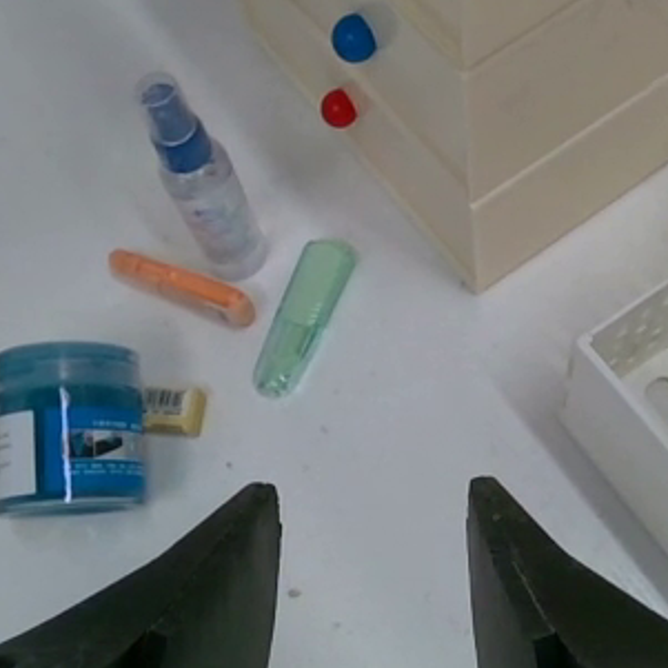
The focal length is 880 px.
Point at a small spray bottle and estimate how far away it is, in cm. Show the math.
Location: (200, 178)
Endpoints: (167, 191), (229, 163)
Span in the image = sqrt((229 - 167)^2 + (191 - 163)^2) = 68 px
True span ≈ 3.0 cm
Depth = focal length * true span / span in the image = 880 * 3.0 / 68 = 38.8 cm
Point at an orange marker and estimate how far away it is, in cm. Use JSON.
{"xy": [160, 278], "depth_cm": 44.3}
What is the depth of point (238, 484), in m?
0.419
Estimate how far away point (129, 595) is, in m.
0.095
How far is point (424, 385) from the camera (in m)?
0.428
